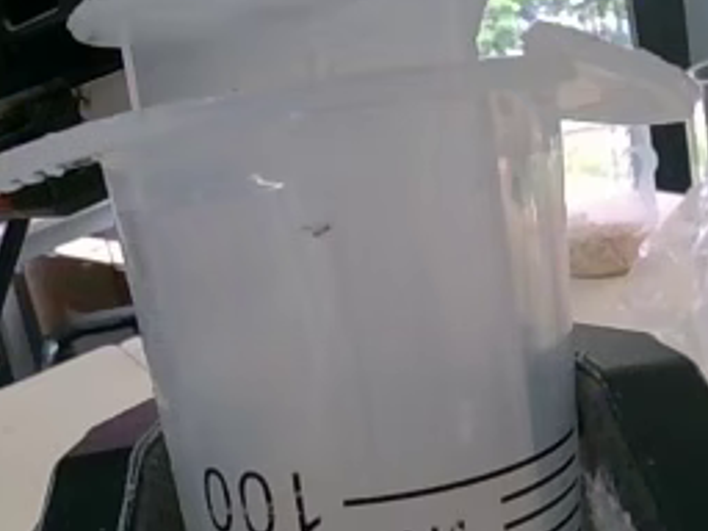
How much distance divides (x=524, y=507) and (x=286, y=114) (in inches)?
1.26

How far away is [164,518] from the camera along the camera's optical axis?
78mm

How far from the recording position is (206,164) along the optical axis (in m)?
0.072

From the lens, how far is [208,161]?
2.85 inches

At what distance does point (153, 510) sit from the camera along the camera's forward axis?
0.076 m

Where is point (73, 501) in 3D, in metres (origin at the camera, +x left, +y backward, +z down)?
(0.020, -0.075, 0.017)

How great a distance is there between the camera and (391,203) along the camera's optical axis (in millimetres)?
72

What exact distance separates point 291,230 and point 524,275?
0.017 metres

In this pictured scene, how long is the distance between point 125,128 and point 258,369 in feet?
0.061

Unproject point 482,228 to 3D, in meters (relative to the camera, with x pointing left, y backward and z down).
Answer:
(-0.009, -0.075, -0.002)

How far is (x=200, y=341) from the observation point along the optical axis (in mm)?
75

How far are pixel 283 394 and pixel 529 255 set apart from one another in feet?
0.066

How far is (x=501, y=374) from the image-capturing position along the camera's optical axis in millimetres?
76

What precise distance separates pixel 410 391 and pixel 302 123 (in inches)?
0.75

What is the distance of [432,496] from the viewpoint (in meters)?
0.074

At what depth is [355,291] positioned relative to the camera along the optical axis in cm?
7.2

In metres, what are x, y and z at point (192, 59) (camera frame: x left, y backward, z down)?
(0.011, -0.077, -0.014)
